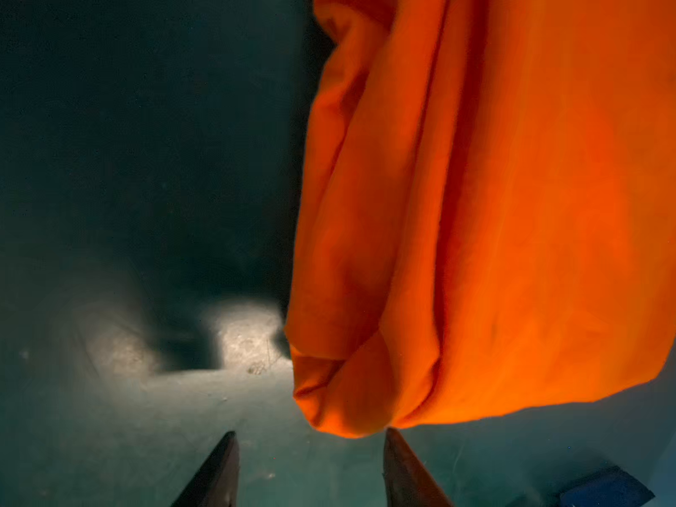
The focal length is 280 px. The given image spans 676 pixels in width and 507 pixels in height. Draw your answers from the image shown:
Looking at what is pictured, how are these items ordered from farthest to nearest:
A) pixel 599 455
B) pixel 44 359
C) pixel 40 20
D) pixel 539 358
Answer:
pixel 599 455 > pixel 539 358 > pixel 44 359 > pixel 40 20

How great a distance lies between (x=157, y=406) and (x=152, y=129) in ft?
0.311

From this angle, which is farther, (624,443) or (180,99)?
(624,443)

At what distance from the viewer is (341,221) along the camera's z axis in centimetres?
9.0

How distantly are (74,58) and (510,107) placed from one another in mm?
113

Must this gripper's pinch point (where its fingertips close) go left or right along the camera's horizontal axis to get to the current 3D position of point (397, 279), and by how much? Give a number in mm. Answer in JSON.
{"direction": "right", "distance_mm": 26}

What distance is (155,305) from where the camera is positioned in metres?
0.092

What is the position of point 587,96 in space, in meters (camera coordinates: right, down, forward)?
(0.084, -0.050, 0.106)

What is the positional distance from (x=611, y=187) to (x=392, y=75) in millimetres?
107

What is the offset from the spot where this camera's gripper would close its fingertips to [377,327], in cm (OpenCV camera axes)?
(2.2, -3.0, 0.0)

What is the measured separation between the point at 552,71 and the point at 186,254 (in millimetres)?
124

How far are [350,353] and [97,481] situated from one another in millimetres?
114

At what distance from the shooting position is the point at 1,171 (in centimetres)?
6.6

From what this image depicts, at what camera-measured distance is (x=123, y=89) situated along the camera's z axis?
72 millimetres

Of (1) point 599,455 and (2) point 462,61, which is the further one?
(1) point 599,455

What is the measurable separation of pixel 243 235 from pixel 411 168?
0.059 metres

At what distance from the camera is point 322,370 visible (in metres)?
0.099

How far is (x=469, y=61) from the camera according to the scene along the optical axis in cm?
8.0

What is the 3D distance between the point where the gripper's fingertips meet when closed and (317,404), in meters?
0.006

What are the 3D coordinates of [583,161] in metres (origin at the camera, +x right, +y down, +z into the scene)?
(0.088, -0.031, 0.112)

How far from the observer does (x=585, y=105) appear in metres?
0.107

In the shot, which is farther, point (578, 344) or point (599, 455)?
point (599, 455)

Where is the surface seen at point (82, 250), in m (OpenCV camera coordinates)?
(-0.077, -0.001, 0.079)

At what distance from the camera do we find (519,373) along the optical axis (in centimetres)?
12.2

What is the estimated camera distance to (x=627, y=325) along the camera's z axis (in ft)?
0.483

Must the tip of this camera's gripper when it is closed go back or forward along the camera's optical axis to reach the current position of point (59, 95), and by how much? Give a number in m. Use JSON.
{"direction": "back", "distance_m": 0.026}

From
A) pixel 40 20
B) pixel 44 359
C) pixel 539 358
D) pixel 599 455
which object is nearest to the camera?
pixel 40 20
